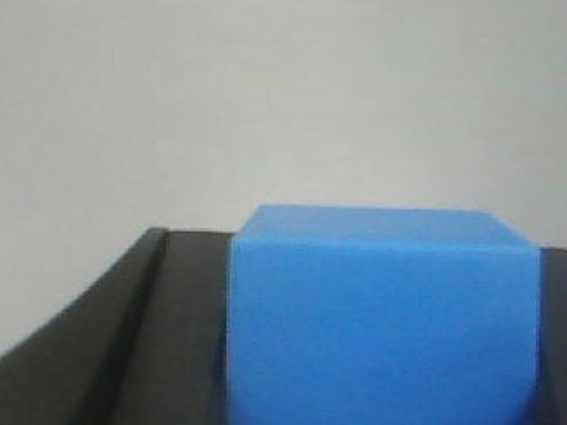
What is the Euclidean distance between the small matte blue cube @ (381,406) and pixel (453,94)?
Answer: 141 centimeters
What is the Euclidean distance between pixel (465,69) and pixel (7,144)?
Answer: 77 centimeters
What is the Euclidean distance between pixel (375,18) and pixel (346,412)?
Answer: 150 centimeters
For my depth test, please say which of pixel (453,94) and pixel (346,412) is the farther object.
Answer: pixel (453,94)
